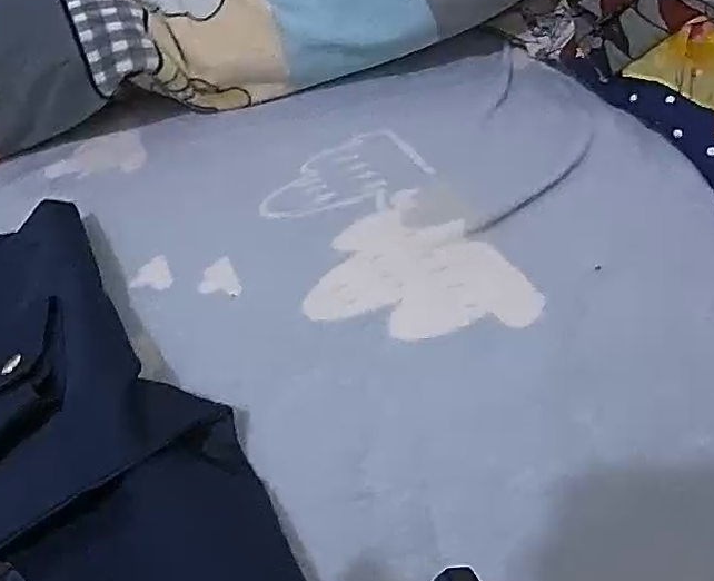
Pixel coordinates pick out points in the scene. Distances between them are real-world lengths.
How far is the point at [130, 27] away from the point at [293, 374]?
Best guess: 0.351 meters.
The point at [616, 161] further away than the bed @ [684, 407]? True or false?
true
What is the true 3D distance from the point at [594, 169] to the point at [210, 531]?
About 0.365 meters, straight-line.
